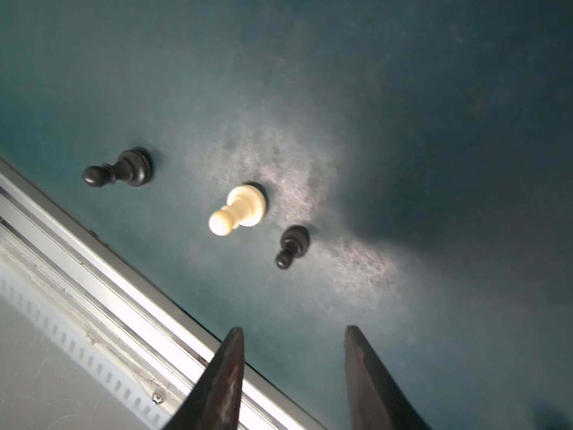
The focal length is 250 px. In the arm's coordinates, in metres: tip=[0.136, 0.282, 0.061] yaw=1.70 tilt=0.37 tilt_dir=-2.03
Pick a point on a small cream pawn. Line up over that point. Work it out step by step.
Small cream pawn: pixel (245, 208)
Where the gripper would land: (316, 272)
Offset right in the image: about -0.035 m
Offset up in the image: about 0.037 m
Image right, in the arm's axes = (cos(yaw), sin(yaw)) = (cos(1.70), sin(1.70)) = (-0.129, 0.992)
Image up, in the arm's axes = (-sin(yaw), cos(yaw)) = (-0.992, -0.129)
Move = offset right * image right + offset up * image up = -0.035 * (-0.129, 0.992) + 0.037 * (-0.992, -0.129) = (-0.032, -0.039) m
Target = tip + move = (0.136, 0.282) + (-0.032, -0.039) = (0.104, 0.243) m
Length of the move = sqrt((-0.032)^2 + (-0.039)^2) = 0.050 m
Lined up to begin with (within 0.02 m)? 0.050 >= 0.02, so no
